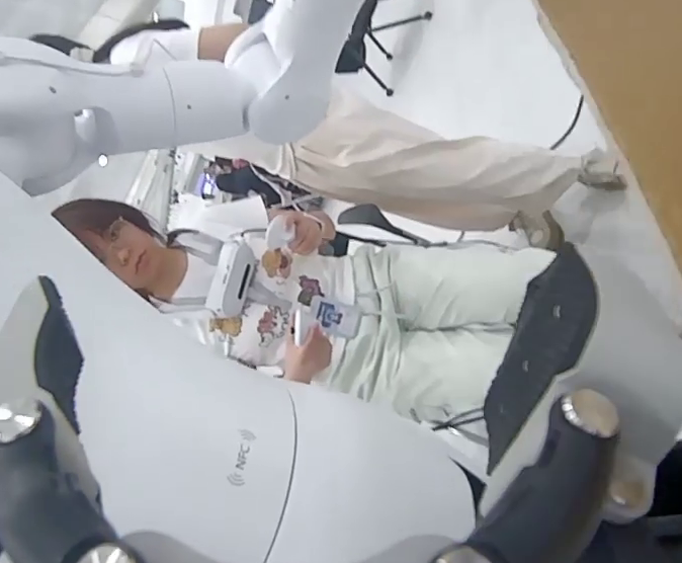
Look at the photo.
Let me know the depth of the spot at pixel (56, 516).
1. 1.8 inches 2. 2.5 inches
2.
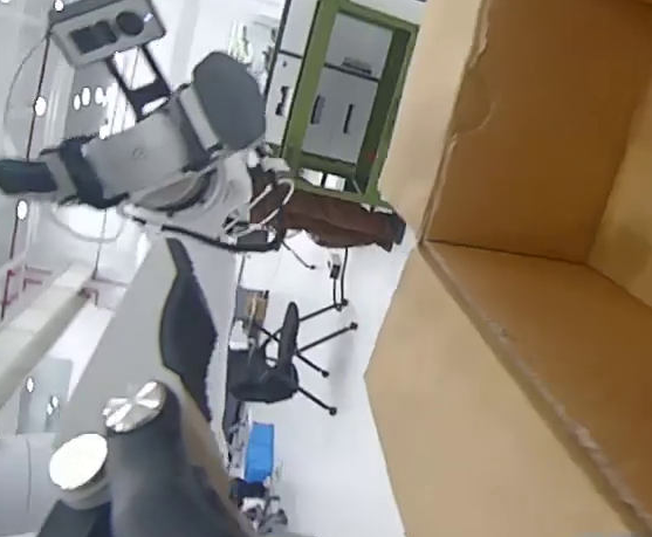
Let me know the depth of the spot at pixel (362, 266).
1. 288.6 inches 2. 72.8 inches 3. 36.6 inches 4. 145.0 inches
4.
